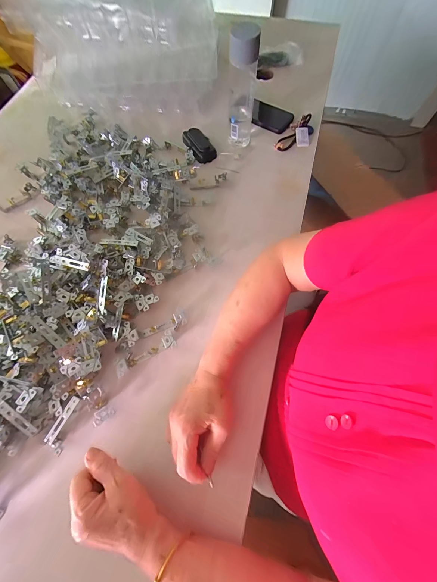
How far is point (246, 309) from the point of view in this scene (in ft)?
1.155

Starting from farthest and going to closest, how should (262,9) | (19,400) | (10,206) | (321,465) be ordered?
(262,9), (10,206), (19,400), (321,465)

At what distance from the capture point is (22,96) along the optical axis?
23.75 inches

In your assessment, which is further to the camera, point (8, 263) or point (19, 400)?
point (8, 263)

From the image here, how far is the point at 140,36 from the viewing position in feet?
1.608

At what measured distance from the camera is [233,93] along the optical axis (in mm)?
466

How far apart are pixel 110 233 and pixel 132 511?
1.511ft

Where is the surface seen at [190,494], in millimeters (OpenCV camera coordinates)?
(-41, 293, 325)

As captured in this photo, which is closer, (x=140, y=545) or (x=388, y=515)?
(x=388, y=515)

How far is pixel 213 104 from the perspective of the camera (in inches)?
21.09

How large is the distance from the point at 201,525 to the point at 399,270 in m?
0.401

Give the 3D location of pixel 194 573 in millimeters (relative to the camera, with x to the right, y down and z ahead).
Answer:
(-27, 319, 255)

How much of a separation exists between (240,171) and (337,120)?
2070 mm

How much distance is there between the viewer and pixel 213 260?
0.432 metres

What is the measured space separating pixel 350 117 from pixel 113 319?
254.2 cm

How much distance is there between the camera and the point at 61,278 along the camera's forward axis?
1.363ft

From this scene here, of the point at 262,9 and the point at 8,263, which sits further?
the point at 262,9

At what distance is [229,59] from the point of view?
0.423m

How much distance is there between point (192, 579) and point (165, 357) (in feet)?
0.843

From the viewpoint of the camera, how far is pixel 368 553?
0.171m

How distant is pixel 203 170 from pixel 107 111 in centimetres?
38.6

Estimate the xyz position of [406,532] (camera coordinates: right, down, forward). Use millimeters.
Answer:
(132, 170, 158)

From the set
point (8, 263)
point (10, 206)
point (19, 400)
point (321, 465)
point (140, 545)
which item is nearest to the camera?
point (321, 465)
